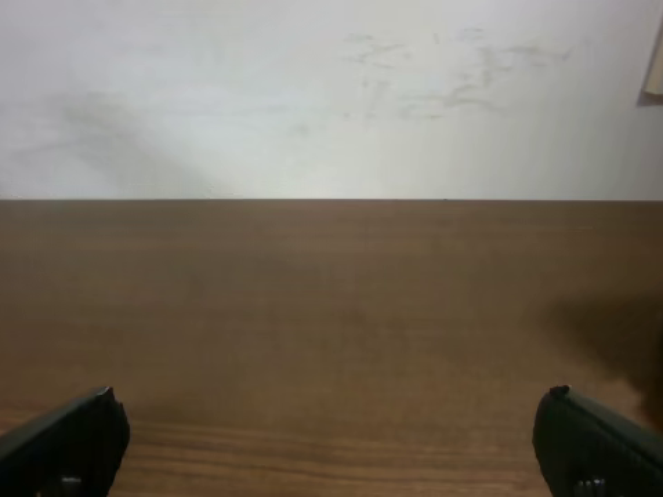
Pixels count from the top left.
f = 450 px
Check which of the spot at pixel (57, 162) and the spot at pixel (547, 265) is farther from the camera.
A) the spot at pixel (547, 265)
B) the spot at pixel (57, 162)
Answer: B
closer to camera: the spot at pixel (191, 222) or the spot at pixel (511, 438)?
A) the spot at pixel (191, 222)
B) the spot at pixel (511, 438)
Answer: B
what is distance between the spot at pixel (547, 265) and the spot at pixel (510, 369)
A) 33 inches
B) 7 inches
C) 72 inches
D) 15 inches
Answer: B
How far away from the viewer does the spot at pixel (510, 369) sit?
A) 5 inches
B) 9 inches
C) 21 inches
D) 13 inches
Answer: D
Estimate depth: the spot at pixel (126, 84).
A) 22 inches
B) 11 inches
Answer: A
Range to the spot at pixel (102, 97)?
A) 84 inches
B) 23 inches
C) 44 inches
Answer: B
